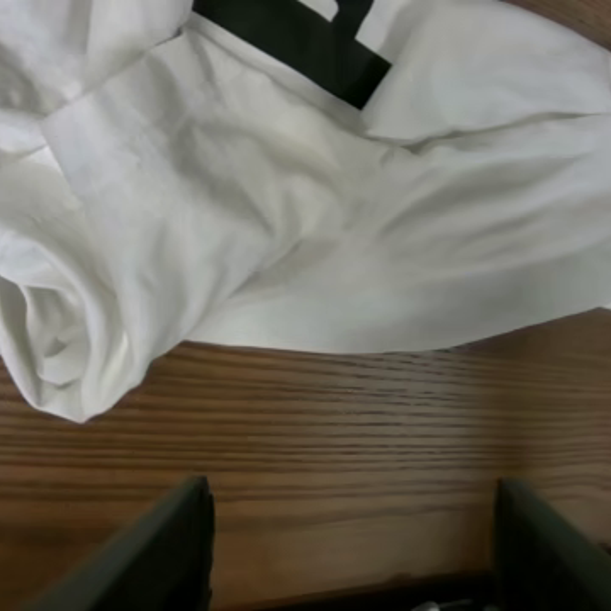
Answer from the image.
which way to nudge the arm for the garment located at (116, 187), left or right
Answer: left
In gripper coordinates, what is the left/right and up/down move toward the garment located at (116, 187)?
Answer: left by 69 millimetres, then up by 33 millimetres
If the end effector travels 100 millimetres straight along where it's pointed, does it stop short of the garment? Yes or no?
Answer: no
